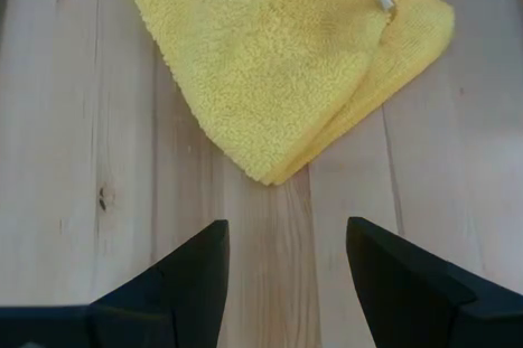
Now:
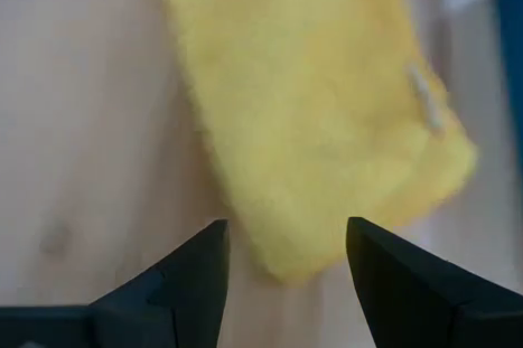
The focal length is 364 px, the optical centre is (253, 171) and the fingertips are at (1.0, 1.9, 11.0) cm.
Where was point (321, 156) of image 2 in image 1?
[278, 72]
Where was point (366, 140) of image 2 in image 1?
[318, 48]
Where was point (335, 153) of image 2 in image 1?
[290, 70]
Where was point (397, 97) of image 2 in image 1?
out of view
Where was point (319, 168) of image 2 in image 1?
[278, 83]
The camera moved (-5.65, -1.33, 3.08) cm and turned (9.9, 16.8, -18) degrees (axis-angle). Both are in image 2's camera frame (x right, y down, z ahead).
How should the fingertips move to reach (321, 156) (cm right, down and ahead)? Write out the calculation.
Match in image 1: (278, 72)
Lens distortion: small
With the camera's turn undone = (278, 72) rotated by (-9.9, -16.8, 18) degrees = (192, 131)
Disparity in x = 192 - 321 = -129 px
Pixels from centre = 192 - 253 = -61 px
Depth = (focal length * move right - pixels from centre * move ahead) / disparity = (364 * (-5.65) - (-61) * 3.08) / (-129) = (-2056.6 - (-187.88)) / (-129) = -1868.72 / (-129) = 14.5 cm
Right of the camera = (x - centre x) * depth / focal length = (321 - 253) * 14.5 / 364 = 2.7 cm
Down from the camera = (y - centre y) * depth / focal length = (156 - 171) * 14.5 / 364 = -0.6 cm
From the fingertips = (right, down, depth) - fingertips = (2.7, -0.6, 14.5) - (1.0, 1.9, 11.0) = (1.7, -2.5, 3.5) cm
Would closing now pinch that exact spot? no
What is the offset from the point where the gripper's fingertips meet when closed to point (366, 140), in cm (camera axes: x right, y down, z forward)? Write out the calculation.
Match in image 1: (318, 48)
Lens distortion: small
With the camera's turn undone = (318, 48) rotated by (-9.9, -16.8, 18) degrees = (235, 124)
Disparity in x = 235 - 366 = -131 px
Pixels from centre = 235 - 253 = -18 px
Depth = (focal length * move right - pixels from centre * move ahead) / disparity = (364 * (-5.65) - (-18) * 3.08) / (-131) = (-2056.6 - (-55.44)) / (-131) = -2001.16 / (-131) = 15.3 cm
Right of the camera = (x - centre x) * depth / focal length = (366 - 253) * 15.3 / 364 = 4.7 cm
Down from the camera = (y - centre y) * depth / focal length = (140 - 171) * 15.3 / 364 = -1.3 cm
From the fingertips = (right, down, depth) - fingertips = (4.7, -1.3, 15.3) - (1.0, 1.9, 11.0) = (3.7, -3.2, 4.3) cm
Would closing now pinch that exact spot? no
